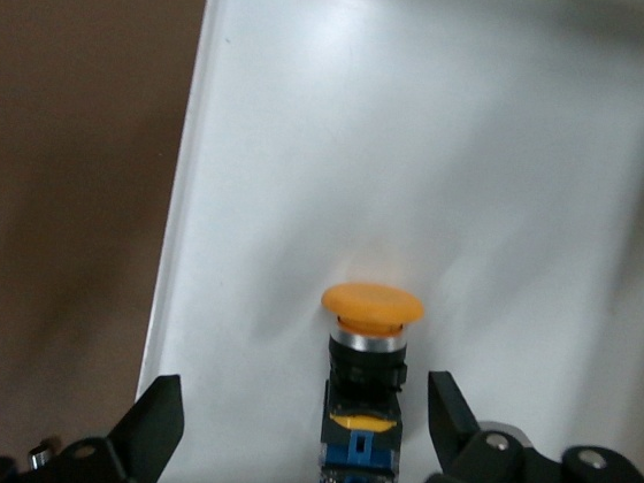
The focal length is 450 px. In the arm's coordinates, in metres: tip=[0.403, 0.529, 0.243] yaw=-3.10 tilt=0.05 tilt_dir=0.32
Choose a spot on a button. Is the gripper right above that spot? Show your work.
Button: pixel (369, 369)
Where the gripper would land: (318, 321)
Gap right in the picture ≈ 0.025 m
Gap up in the picture ≈ -0.007 m
Picture right, in the arm's axes = (cos(yaw), sin(yaw)) = (cos(-3.10), sin(-3.10)) = (-0.999, -0.042)
Picture up, in the arm's axes = (-sin(yaw), cos(yaw)) = (0.042, -0.999)
Move = gap right × picture right + gap up × picture up = 0.025 × (-0.999, -0.042) + (-0.007) × (0.042, -0.999) = (-0.025, 0.006) m
New position = tip + move = (0.403, 0.529) + (-0.025, 0.006) = (0.378, 0.535) m
Distance to move = √((-0.025)² + 0.006²) = 0.026 m
Lined up (within 0.02 m)? 0.026 ≥ 0.02, so no
